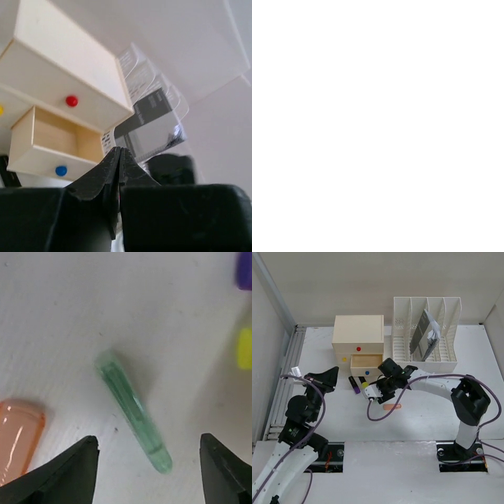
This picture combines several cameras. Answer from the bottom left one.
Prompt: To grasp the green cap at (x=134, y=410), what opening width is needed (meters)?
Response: I'd estimate 0.013 m.

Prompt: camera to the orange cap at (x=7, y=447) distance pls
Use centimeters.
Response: It's roughly 17.3 cm from the lens.

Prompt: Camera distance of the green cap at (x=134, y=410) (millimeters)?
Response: Roughly 196 mm.

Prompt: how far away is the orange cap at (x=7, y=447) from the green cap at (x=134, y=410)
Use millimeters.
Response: Approximately 72 mm.

